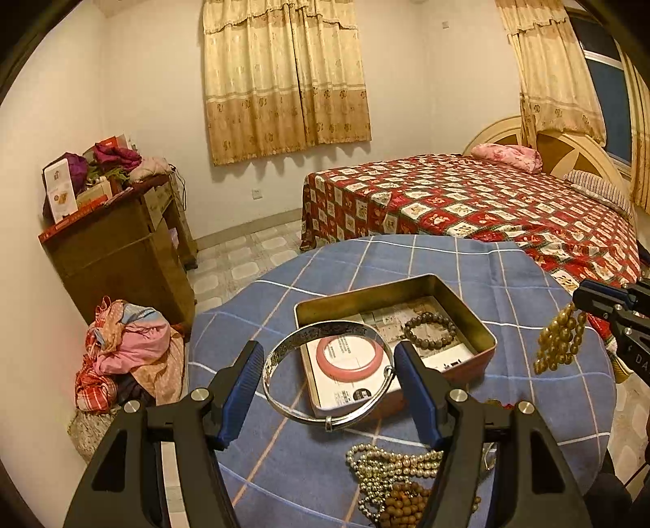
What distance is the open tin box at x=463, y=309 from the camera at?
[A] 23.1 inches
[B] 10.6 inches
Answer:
[B]
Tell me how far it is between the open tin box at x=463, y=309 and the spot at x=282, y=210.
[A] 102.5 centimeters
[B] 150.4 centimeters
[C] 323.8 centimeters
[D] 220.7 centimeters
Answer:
[D]
